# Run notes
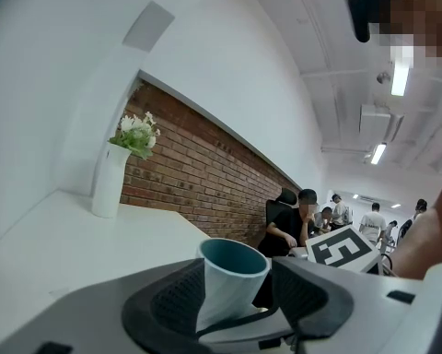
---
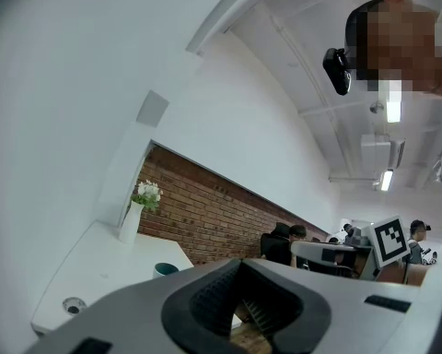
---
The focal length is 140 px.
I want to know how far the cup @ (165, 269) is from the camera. about 36.4cm
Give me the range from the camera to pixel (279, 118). about 176.5cm
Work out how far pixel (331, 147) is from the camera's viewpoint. about 249.8cm
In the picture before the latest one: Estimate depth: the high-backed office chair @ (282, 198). about 144.5cm
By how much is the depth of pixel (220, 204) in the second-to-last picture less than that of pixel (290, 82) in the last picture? 45.1cm
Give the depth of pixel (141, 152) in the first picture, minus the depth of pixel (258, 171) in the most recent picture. -106.1cm
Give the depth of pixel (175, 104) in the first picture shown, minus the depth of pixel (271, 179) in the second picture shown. -78.8cm
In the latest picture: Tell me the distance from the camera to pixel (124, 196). about 82.8cm
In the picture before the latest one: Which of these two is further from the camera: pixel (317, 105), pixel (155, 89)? pixel (317, 105)
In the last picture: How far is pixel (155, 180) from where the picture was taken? about 111.0cm
